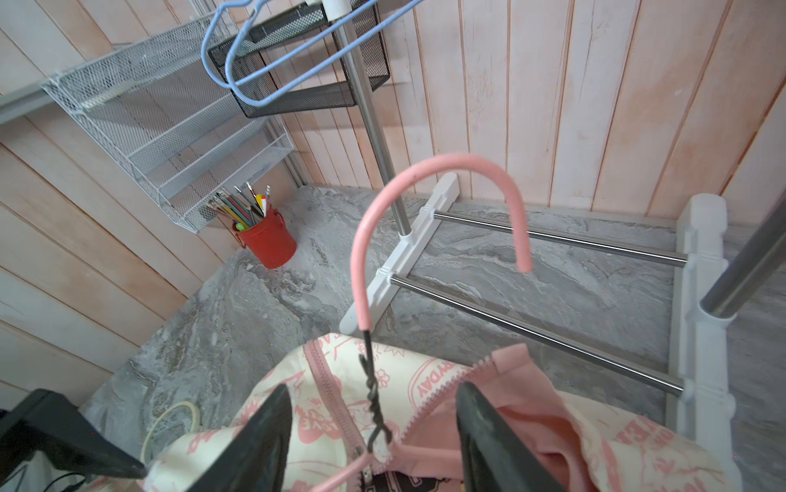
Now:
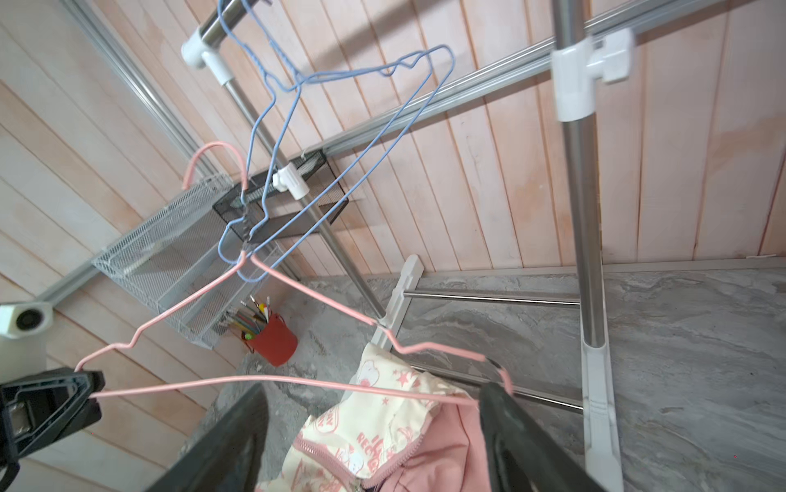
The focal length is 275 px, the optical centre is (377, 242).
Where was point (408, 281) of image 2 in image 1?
[441, 201]
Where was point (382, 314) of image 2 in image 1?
[406, 230]
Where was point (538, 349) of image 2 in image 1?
[607, 306]
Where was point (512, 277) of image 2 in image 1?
[577, 219]
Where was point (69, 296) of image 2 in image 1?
[11, 123]
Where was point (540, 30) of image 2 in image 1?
out of view
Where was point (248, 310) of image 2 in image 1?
[243, 199]
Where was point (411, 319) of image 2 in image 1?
[437, 245]
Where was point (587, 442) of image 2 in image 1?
[682, 431]
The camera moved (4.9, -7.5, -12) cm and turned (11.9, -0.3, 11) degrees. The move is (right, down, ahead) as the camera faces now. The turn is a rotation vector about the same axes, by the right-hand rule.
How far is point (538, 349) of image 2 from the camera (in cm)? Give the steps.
Same point in image 1: (607, 306)
Lens distortion: small
Without the rotation = (607, 306) rotated by (-11.9, 0.3, -11) degrees = (637, 320)
Disparity in x = 637 - 538 = 99 px
Pixels from centre = 637 - 377 = 260 px
Depth = (focal length · move right - pixels from centre · move ahead) / disparity = (275 · 4.9 - 260 · (-12)) / 99 = (1347.5 - (-3120)) / 99 = 4467.5 / 99 = 45.1 cm
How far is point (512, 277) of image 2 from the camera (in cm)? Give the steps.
Same point in image 1: (577, 219)
Lens distortion: small
Without the rotation = (577, 219) rotated by (-11.9, 0.3, -11) degrees = (575, 238)
Disparity in x = 575 - 512 = 63 px
Pixels from centre = 575 - 377 = 198 px
Depth = (focal length · move right - pixels from centre · move ahead) / disparity = (275 · 4.9 - 198 · (-12)) / 63 = (1347.5 - (-2376)) / 63 = 3723.5 / 63 = 59.1 cm
